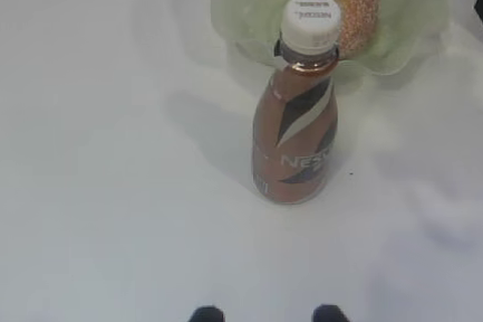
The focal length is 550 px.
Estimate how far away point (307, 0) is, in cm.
30.0
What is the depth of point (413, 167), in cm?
44.6
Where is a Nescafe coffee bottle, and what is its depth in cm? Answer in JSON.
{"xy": [297, 113], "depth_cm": 33.9}
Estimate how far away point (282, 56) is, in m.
0.316
